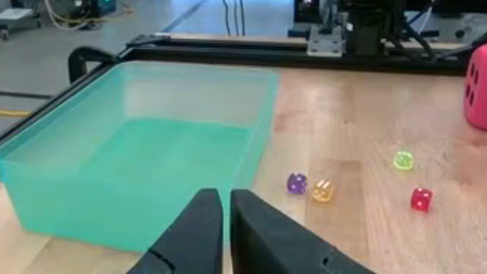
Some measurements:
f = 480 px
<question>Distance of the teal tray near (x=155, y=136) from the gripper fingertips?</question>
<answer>0.428 m</answer>
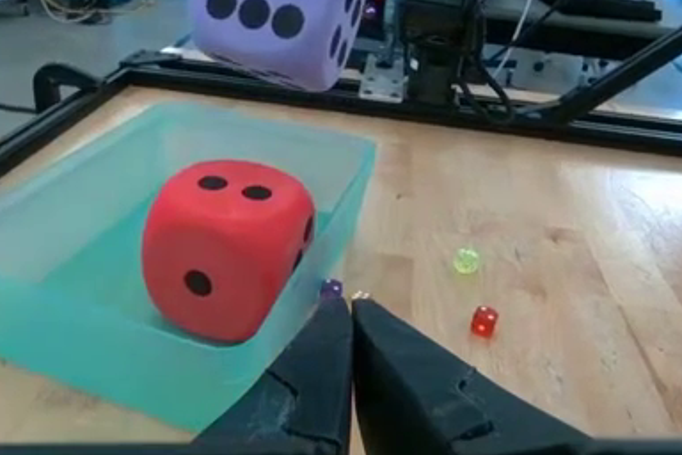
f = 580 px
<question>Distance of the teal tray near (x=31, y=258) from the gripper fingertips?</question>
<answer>0.322 m</answer>
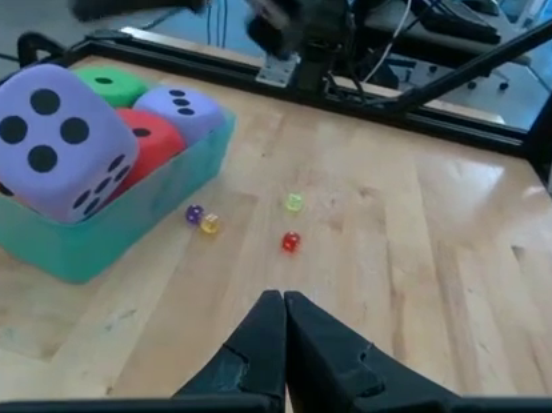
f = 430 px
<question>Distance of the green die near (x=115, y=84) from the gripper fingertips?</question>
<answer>0.402 m</answer>
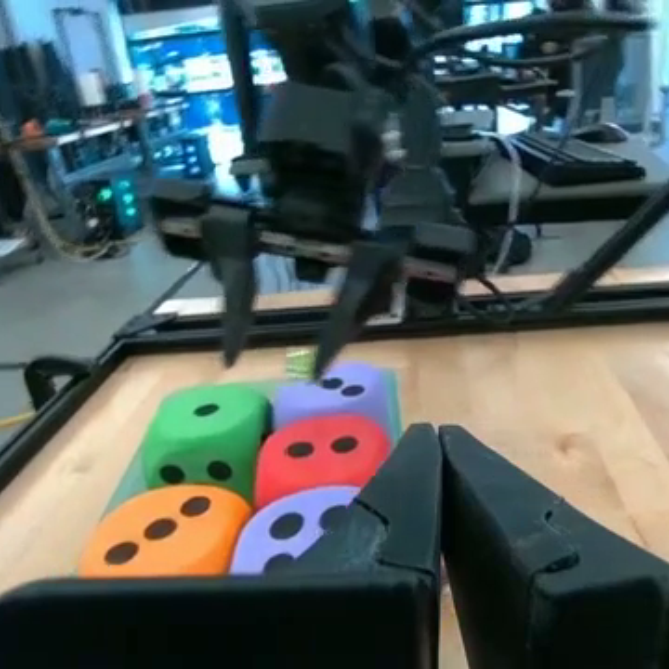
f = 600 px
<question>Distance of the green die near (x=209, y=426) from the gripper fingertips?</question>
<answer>0.325 m</answer>
